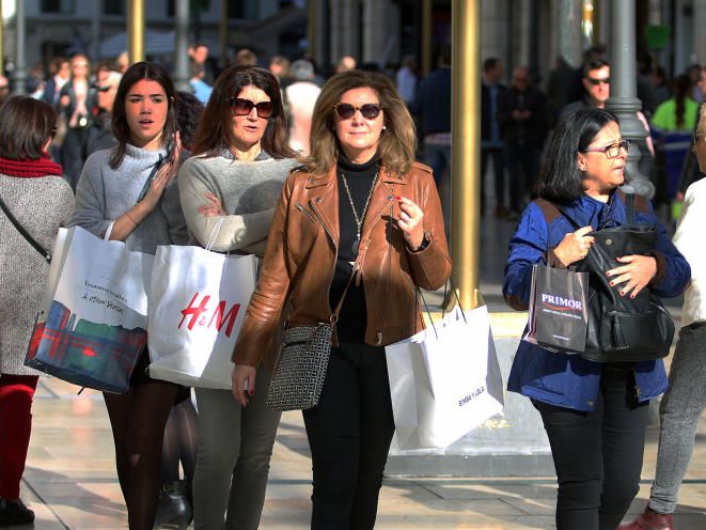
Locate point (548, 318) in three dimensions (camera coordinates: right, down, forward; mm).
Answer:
(585, 161, 6115)

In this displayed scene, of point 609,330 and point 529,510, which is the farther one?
point 529,510

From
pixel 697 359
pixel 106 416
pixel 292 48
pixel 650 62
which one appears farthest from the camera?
pixel 292 48

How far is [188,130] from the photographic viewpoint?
7.85 metres

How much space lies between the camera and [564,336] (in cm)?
611

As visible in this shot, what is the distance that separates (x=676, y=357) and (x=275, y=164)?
2035mm

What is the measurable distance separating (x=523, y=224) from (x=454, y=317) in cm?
40

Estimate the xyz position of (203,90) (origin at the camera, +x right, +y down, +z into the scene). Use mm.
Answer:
(-1240, -1449, 17055)

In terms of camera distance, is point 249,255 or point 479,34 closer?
point 249,255

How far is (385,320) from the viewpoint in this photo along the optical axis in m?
6.08

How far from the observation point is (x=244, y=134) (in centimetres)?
669

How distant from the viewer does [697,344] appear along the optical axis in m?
7.81

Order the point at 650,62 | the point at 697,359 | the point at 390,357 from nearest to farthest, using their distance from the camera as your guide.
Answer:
the point at 390,357
the point at 697,359
the point at 650,62

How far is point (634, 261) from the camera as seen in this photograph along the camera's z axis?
20.3 ft

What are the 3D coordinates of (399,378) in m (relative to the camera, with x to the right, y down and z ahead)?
(0.14, 0.34, 6.08)

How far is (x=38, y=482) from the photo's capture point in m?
8.98

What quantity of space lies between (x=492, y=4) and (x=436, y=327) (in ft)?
140

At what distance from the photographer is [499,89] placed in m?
23.8

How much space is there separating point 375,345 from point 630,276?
80 centimetres

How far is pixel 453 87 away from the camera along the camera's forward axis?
362 inches

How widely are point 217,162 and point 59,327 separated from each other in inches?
30.8

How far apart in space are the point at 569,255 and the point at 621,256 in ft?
0.62

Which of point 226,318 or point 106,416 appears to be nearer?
point 226,318
